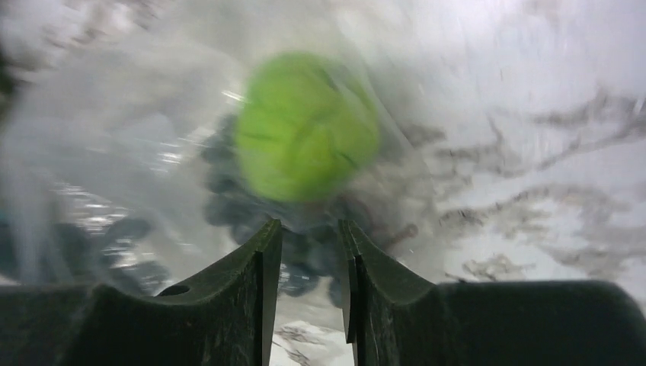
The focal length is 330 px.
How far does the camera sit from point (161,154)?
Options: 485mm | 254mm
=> 254mm
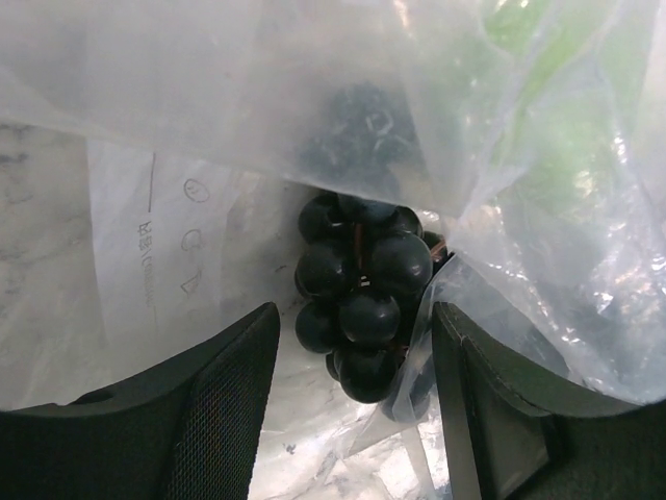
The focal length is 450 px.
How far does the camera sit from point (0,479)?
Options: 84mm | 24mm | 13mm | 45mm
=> 45mm
